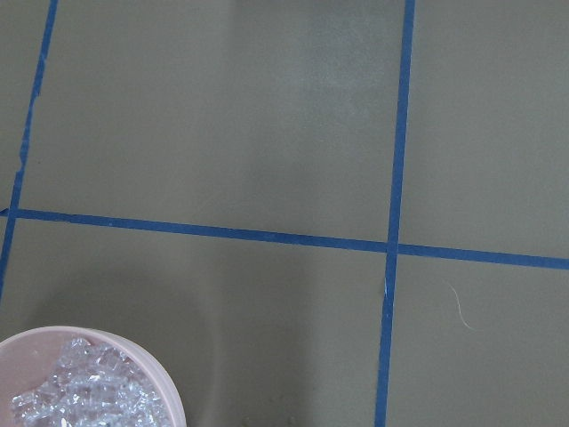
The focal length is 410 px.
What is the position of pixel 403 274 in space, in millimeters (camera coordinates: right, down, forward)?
(114, 60, 398)

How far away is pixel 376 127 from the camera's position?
1.377 ft

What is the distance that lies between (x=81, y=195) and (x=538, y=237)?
0.465 m

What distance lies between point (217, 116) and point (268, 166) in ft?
0.260

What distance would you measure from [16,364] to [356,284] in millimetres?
314

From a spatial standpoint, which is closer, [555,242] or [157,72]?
[555,242]

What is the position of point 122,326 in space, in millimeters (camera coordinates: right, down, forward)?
(-166, 117, 418)

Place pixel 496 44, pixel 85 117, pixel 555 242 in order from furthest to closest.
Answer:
pixel 85 117 > pixel 496 44 > pixel 555 242

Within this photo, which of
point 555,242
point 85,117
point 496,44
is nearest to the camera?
point 555,242

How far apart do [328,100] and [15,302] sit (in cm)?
39.2

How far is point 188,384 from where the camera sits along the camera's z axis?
40.4 cm

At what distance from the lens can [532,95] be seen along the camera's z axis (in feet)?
1.341

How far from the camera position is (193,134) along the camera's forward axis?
43.8cm

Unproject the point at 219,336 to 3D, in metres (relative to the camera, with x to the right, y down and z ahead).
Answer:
(-0.066, 0.123, 0.407)

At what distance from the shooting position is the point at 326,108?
1.402 feet

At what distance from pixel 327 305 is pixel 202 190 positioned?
0.173 metres

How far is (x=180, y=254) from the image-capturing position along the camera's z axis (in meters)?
0.422

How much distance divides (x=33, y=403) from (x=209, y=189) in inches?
10.18

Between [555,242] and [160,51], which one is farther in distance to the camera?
[160,51]

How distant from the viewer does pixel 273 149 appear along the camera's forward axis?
1.402 feet

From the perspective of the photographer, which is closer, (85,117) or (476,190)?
(476,190)

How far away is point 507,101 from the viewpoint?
0.410 m

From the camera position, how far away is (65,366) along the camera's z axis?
38.0 centimetres
